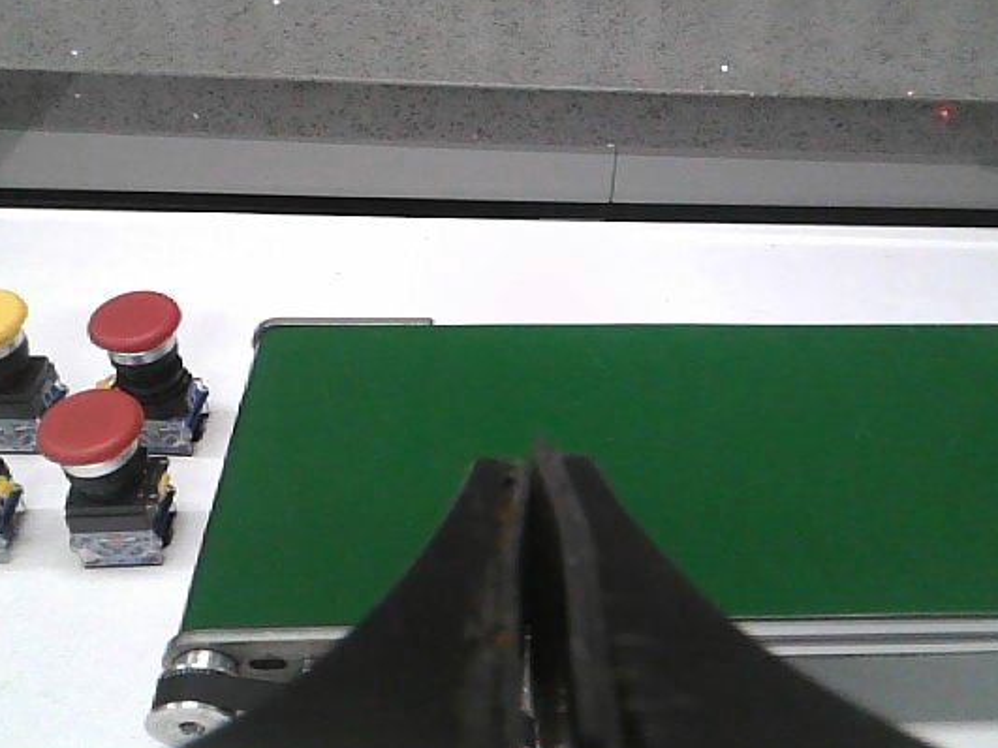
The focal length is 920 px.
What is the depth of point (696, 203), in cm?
60.7
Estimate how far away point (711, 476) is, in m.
0.354
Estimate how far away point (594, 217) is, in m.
0.609
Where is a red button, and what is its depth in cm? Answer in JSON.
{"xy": [134, 320], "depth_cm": 40.3}
